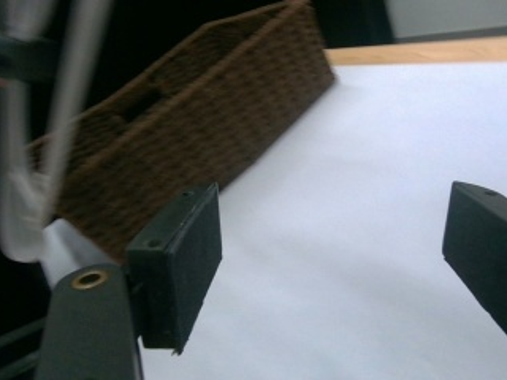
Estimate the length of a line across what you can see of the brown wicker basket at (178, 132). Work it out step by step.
Real size ≈ 37.8 cm
Opposite edges: (62, 216), (318, 29)
Size in pixels = sqrt((318 - 62)^2 + (216 - 29)^2) = 317 px
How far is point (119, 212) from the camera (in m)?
0.343
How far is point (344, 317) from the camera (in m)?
0.242
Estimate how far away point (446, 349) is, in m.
0.203
